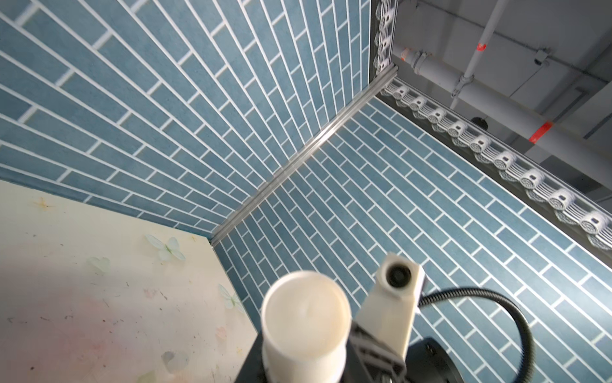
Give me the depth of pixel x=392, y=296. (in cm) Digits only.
17.3
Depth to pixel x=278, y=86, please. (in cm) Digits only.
60.7
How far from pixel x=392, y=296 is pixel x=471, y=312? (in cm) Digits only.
58.7
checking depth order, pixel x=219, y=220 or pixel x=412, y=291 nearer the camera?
pixel x=412, y=291
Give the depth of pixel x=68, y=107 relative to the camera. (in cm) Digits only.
36.8
